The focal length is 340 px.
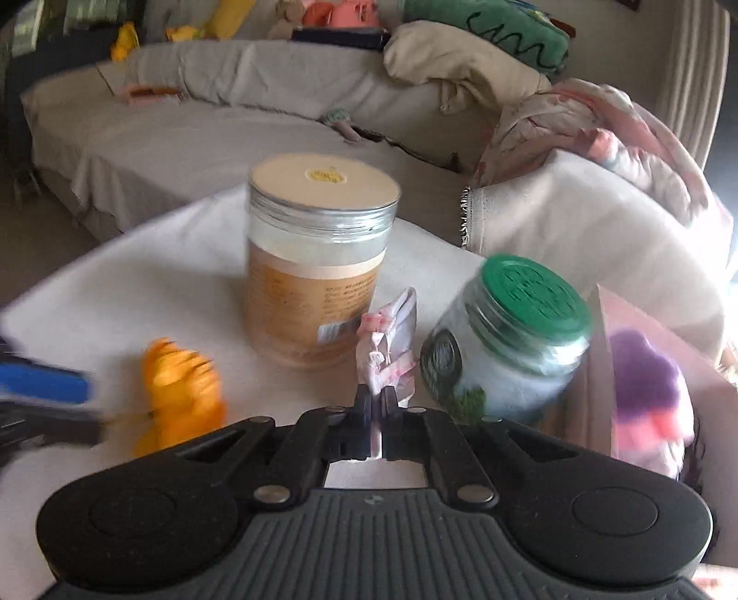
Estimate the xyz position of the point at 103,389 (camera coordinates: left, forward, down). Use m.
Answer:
(0.152, 0.147, 0.042)

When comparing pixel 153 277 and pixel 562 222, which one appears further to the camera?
pixel 562 222

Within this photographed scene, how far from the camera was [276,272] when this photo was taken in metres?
0.155

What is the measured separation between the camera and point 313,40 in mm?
840

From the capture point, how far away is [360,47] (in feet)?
2.612

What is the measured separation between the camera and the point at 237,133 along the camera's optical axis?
73.6 centimetres

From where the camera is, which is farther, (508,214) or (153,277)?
(508,214)

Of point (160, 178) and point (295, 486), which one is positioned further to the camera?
point (160, 178)

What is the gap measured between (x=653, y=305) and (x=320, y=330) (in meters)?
0.311

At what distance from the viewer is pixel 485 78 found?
0.656 m

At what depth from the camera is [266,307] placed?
0.563ft

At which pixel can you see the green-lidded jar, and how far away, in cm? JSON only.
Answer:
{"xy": [508, 342], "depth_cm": 14.8}

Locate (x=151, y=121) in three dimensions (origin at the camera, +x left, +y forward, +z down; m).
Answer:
(0.684, 0.775, -0.591)

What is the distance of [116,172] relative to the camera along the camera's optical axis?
1.893 ft

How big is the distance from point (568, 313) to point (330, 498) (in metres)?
0.149

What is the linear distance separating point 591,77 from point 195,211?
1101 mm

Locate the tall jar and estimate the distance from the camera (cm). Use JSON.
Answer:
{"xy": [318, 273], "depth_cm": 15.3}

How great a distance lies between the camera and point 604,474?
5.4cm

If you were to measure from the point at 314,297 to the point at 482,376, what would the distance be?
88mm

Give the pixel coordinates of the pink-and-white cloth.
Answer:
[390,344]
